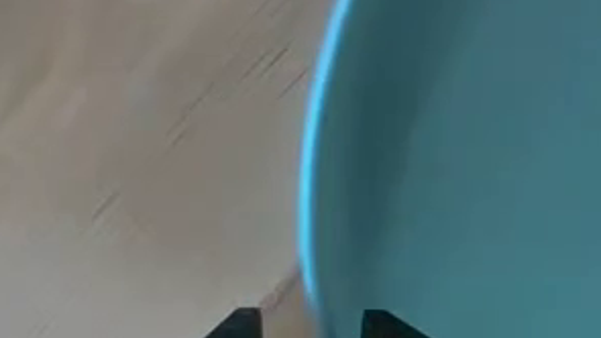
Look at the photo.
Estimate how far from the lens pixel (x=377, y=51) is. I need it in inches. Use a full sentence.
From the viewpoint of this photo, pixel (x=377, y=51) is 4.6 in away.
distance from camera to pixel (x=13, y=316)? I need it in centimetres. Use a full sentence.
Along the camera's viewing axis, pixel (x=13, y=316) is 12.1 cm out.
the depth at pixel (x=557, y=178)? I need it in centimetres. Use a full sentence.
Along the camera's viewing axis, pixel (x=557, y=178) is 13.0 cm out.
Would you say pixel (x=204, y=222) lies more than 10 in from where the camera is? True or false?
False
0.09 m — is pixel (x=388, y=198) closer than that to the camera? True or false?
False
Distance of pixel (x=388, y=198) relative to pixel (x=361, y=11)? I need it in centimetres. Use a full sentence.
The distance separating pixel (x=361, y=11) and pixel (x=388, y=198) is roughly 3.4 cm.
